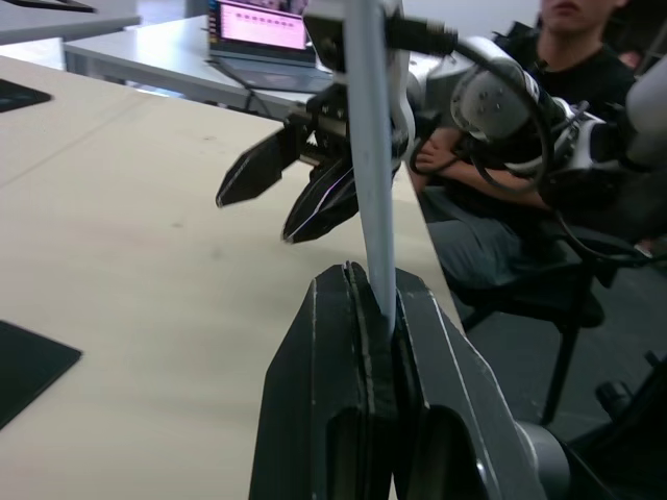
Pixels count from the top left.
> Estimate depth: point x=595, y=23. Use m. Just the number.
0.894
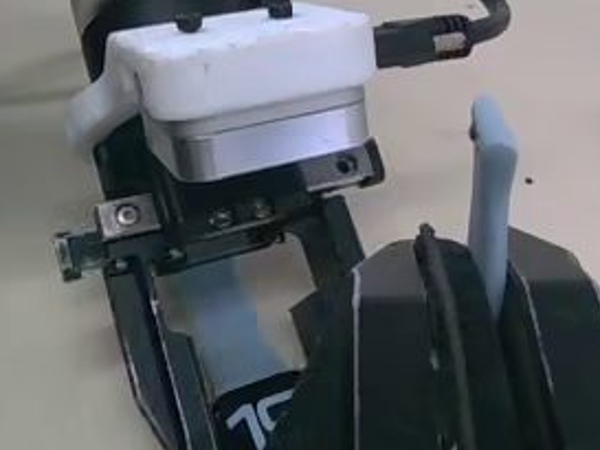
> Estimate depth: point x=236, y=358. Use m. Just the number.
0.244
